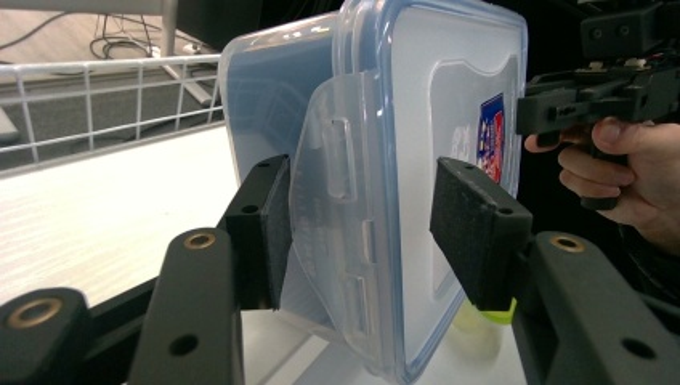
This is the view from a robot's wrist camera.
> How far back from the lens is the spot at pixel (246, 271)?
That's 0.084 meters.
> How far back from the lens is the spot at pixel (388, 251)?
That's 0.115 meters.
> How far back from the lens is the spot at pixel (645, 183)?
That's 0.246 meters.
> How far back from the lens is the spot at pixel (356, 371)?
That's 0.370 meters.
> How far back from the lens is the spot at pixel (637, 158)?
That's 0.232 meters.
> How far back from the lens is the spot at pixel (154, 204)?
That's 0.412 meters.
